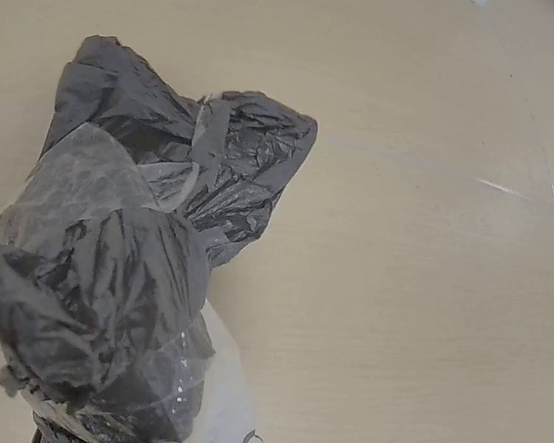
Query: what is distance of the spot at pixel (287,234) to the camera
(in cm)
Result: About 18.2 cm
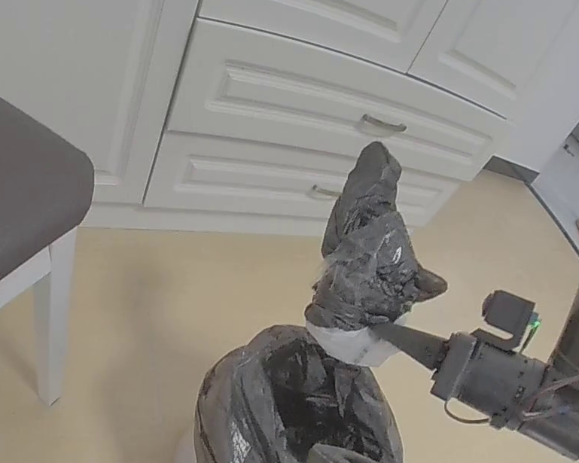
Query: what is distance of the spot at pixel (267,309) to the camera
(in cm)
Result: About 79.3 cm
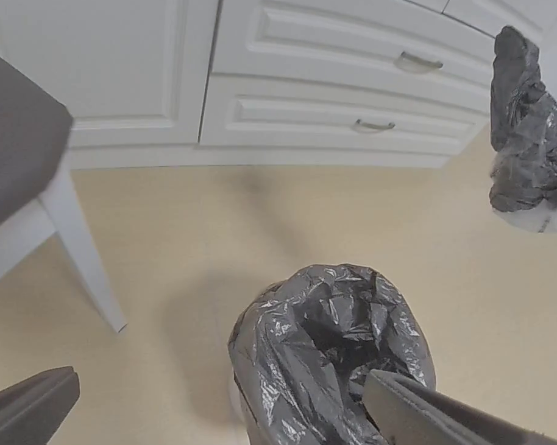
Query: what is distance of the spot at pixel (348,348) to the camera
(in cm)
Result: About 39.3 cm
